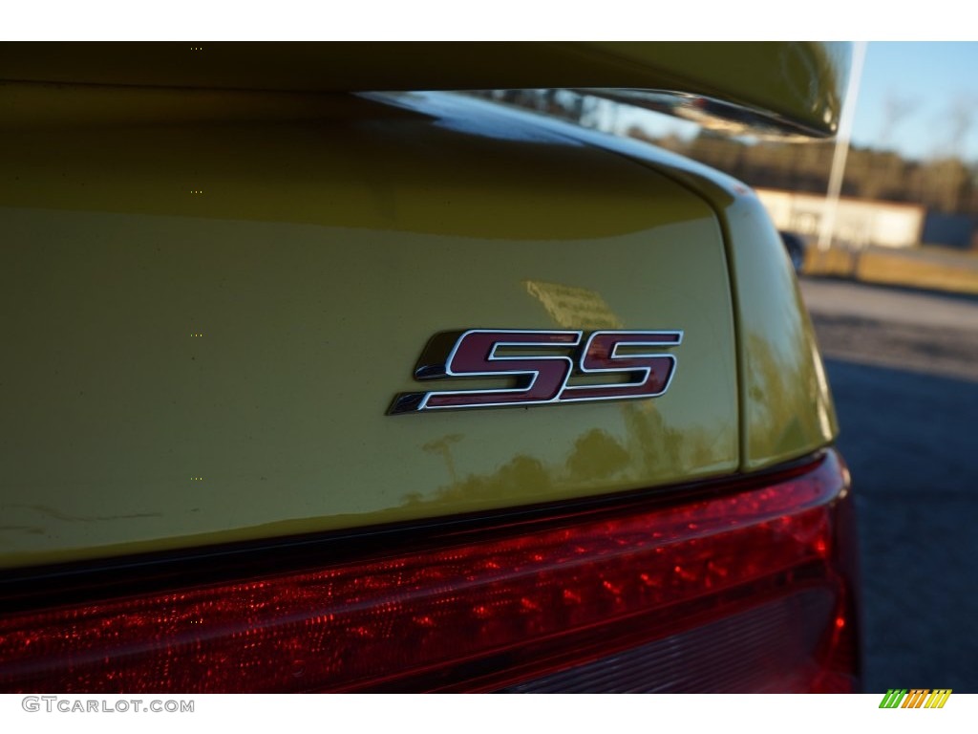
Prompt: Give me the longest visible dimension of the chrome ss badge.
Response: 110 millimetres

